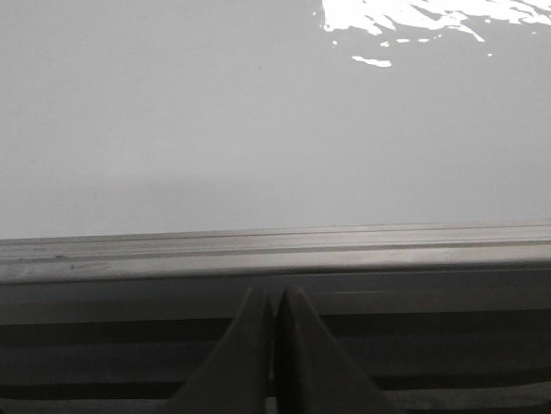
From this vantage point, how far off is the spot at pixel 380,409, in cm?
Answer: 6.8 centimeters
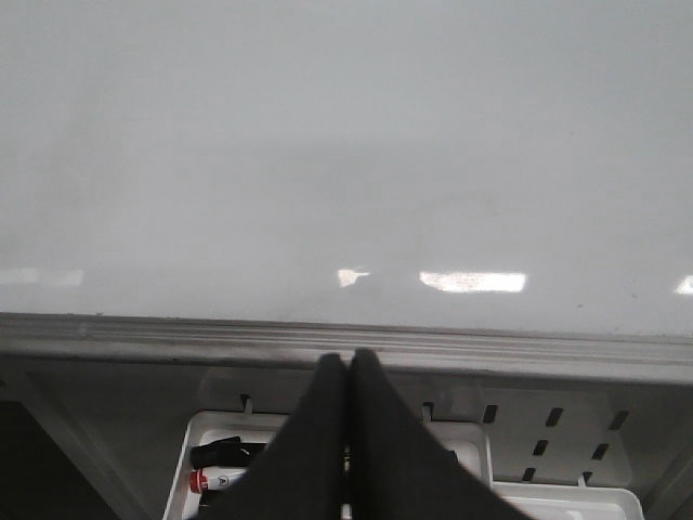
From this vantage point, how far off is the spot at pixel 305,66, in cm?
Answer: 22.7 centimeters
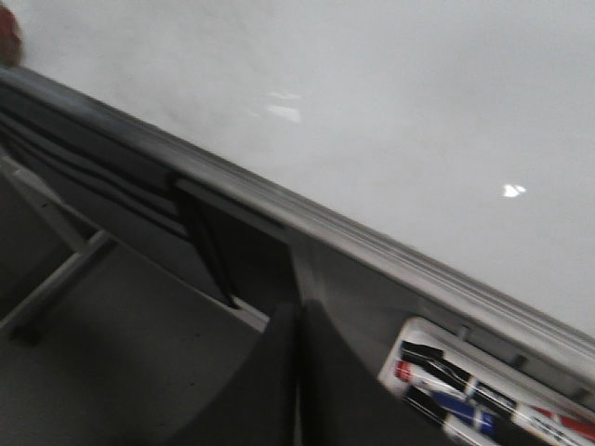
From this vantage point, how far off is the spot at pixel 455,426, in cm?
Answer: 31.4 centimeters
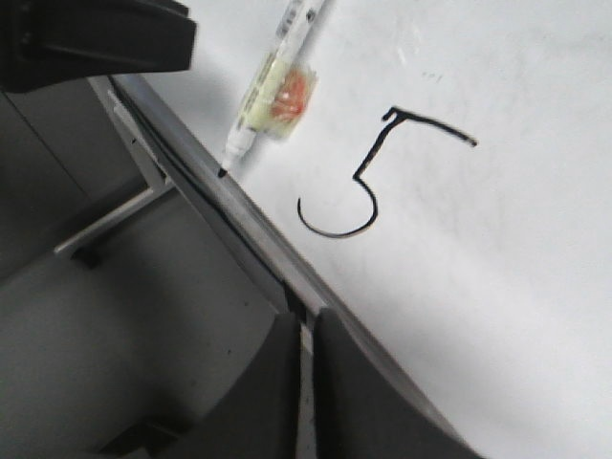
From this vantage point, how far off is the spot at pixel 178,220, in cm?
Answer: 132.9 centimeters
